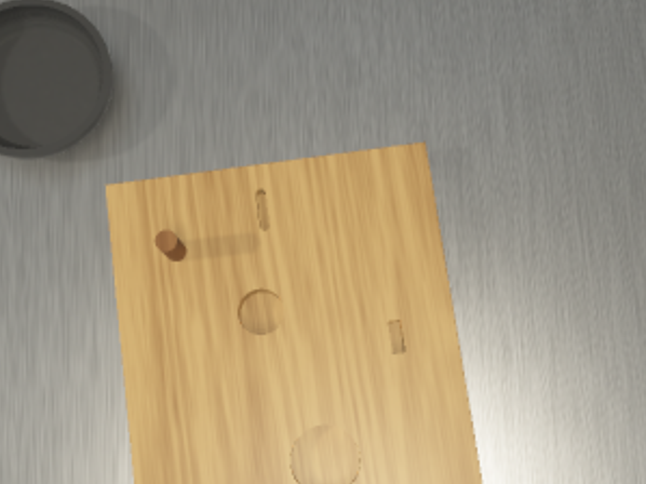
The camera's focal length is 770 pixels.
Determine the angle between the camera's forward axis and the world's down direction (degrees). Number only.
13
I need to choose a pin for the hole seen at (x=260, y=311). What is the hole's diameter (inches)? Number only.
0.8
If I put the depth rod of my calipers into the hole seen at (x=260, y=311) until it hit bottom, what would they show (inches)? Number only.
0.4
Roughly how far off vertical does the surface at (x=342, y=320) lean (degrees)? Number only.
90
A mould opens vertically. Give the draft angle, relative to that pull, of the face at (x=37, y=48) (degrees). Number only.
90
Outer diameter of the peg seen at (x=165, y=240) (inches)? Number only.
0.4
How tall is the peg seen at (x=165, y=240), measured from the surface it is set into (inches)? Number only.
0.9
